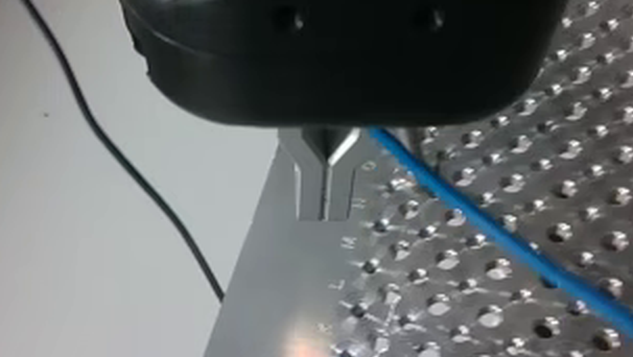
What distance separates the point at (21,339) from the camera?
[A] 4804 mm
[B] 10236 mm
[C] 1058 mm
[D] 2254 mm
[C]
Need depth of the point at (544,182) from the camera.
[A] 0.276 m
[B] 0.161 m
[A]
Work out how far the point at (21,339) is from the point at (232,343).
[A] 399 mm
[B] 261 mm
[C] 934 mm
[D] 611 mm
[C]
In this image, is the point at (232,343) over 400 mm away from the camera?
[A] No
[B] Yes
[A]
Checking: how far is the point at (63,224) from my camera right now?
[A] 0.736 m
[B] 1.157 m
[B]
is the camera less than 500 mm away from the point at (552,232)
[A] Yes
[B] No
[A]
